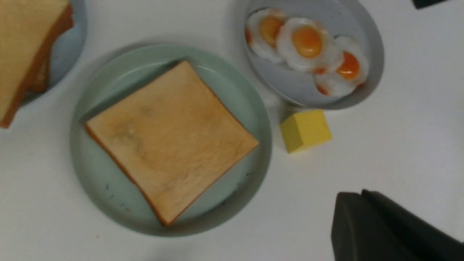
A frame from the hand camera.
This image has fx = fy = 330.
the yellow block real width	2 in
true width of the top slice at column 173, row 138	4 in
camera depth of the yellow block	13 in
